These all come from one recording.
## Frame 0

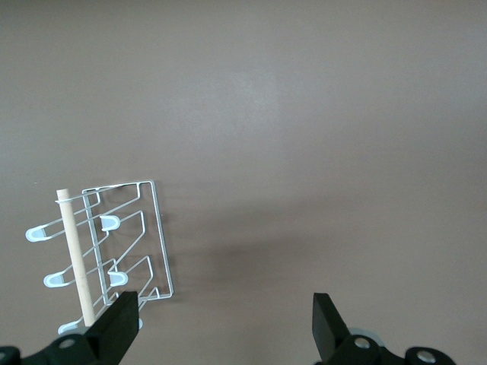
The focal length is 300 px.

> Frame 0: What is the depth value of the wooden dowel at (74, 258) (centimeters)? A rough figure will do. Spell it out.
Thirty-eight centimetres
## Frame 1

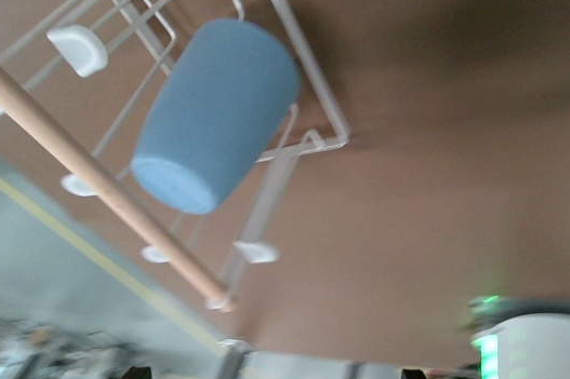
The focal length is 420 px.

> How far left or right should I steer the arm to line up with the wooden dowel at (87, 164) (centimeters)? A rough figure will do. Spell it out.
Left by eleven centimetres
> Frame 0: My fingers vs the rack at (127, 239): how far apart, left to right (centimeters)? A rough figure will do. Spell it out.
Left by twenty-one centimetres
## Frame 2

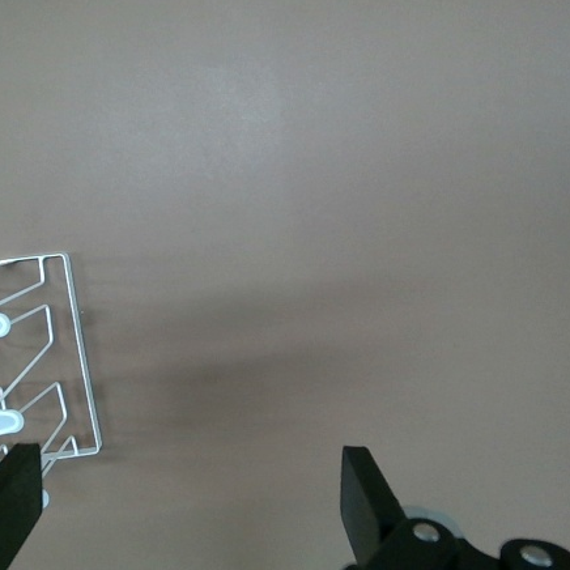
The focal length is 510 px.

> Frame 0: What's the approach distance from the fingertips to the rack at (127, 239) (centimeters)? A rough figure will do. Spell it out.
Thirty-nine centimetres
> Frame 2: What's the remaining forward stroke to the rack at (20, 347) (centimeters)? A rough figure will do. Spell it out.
Thirty-nine centimetres
